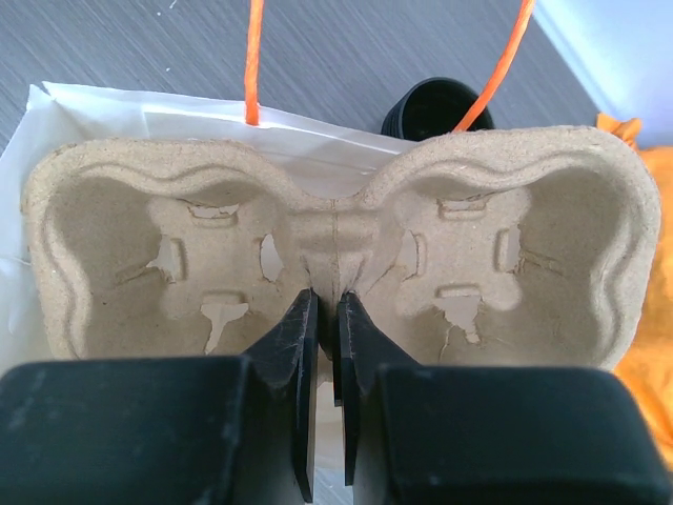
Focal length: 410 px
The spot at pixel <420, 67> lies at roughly 47.3 cm from the camera.
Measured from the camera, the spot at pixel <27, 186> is 12.6 cm away.
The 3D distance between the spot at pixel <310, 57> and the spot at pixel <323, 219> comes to 36.4 cm.
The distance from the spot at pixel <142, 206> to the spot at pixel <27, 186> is 3.6 cm.
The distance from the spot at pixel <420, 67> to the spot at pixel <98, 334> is 44.4 cm.
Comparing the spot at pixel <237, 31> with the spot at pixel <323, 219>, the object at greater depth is the spot at pixel <237, 31>.
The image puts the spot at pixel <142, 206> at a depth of 15.4 cm.
